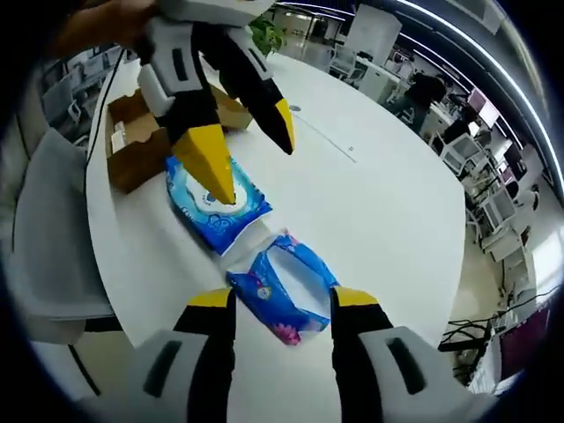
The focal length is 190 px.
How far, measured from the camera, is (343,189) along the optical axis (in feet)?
1.185

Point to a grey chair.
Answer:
(53, 229)

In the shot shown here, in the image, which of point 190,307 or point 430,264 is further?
point 430,264

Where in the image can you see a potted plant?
(264, 35)

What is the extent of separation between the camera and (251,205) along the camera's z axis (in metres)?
0.262

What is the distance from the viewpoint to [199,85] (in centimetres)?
7.4

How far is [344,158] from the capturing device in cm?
41.8

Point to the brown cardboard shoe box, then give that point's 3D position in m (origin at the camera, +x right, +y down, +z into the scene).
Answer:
[132, 145], at (-0.236, -0.099, 0.209)

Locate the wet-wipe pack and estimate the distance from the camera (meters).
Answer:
(211,211), 0.242 meters

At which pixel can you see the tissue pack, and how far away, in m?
[280, 295], 0.182 m

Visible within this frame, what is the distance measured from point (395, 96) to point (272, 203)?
3119 mm

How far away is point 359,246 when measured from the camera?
0.298 meters

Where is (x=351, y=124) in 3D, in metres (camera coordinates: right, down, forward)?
(0.223, -0.273, 0.532)

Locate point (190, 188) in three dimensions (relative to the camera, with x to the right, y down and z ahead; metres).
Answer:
(-0.137, -0.030, 0.252)

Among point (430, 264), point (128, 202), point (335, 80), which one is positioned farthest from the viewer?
point (335, 80)

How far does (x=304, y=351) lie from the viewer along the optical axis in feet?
0.635

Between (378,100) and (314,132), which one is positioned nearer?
(314,132)

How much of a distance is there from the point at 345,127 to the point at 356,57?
300.5 centimetres

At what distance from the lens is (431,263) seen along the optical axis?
310 mm

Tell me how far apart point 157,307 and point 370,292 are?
32.1 centimetres

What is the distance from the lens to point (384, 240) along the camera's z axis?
1.037 ft

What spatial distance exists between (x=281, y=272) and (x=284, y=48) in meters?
5.330
